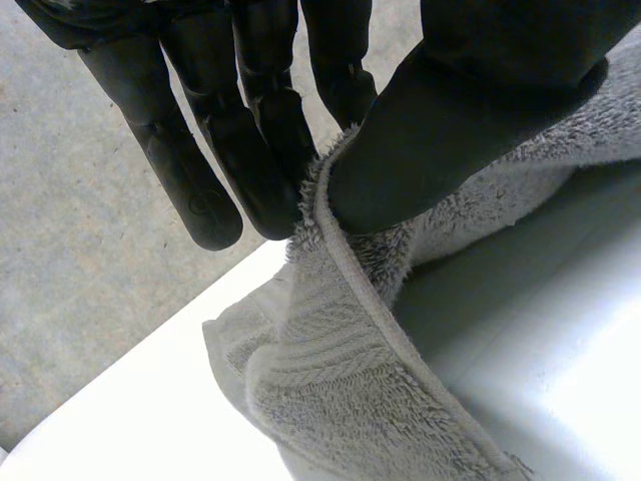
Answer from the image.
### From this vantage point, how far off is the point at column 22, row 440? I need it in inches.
The point at column 22, row 440 sits about 22.5 inches away.

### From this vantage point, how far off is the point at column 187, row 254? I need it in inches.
The point at column 187, row 254 sits about 25.7 inches away.

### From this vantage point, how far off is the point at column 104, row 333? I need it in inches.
The point at column 104, row 333 sits about 24.2 inches away.

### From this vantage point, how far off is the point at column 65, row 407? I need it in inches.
The point at column 65, row 407 sits about 22.9 inches away.

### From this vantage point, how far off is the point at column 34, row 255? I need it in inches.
The point at column 34, row 255 sits about 22.5 inches away.

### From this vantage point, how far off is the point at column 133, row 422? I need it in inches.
The point at column 133, row 422 sits about 15.8 inches away.

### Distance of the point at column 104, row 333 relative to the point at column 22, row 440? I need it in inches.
About 7.1 inches apart.

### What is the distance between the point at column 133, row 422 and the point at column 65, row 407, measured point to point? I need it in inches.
Approximately 10.6 inches.

